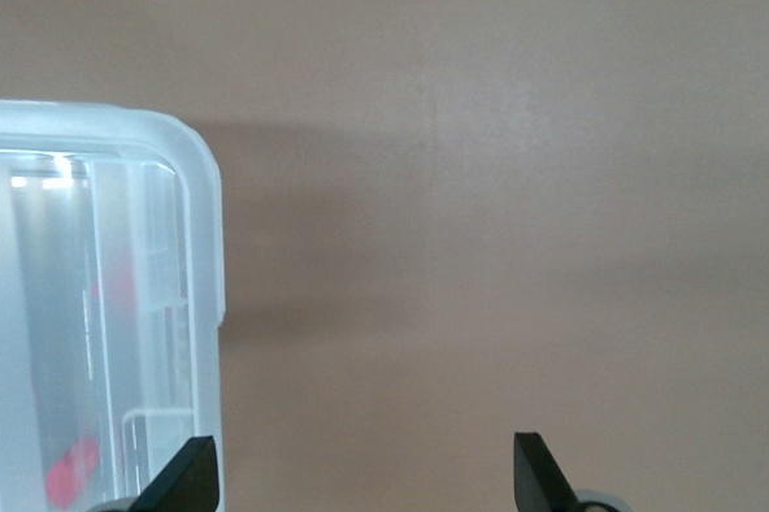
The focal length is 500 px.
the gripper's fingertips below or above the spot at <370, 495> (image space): above
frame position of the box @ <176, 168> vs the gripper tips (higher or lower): higher
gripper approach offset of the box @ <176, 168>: 96 millimeters
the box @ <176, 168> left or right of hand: left
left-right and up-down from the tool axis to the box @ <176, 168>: 99 millimeters left; 95 millimeters up
